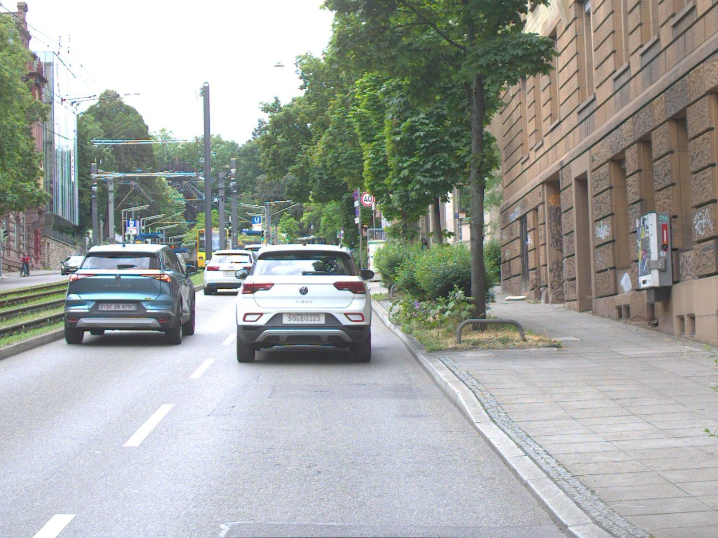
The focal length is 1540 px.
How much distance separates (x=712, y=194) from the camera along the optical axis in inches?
776

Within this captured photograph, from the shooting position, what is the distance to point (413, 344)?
2371 cm

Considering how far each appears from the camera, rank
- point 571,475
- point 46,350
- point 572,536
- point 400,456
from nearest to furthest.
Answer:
point 572,536 → point 571,475 → point 400,456 → point 46,350

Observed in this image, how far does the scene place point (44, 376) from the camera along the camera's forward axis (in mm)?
17890

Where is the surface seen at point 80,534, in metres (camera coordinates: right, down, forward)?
(-1.49, 1.41, 8.23)

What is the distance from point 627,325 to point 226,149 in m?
50.1

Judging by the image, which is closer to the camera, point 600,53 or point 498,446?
point 498,446

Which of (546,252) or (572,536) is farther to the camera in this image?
(546,252)

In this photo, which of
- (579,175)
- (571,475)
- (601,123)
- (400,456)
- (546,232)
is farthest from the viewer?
(546,232)

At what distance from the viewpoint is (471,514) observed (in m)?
8.99

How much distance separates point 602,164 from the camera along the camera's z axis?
27.6 metres

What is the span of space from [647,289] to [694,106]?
4345 millimetres

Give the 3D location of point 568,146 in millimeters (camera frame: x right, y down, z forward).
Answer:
(4437, -2589, 32698)

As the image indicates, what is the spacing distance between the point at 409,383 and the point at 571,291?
1630 centimetres

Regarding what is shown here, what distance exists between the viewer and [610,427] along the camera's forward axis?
12.4 metres

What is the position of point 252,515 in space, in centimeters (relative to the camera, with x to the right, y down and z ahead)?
(-61, 141, 883)

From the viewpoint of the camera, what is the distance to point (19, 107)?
64.9m

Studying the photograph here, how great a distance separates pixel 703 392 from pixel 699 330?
6718 millimetres

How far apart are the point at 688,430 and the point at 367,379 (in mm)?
6371

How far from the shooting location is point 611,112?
27.4m

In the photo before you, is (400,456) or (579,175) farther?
(579,175)

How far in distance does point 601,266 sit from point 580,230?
157 cm

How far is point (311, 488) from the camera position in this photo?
978 cm
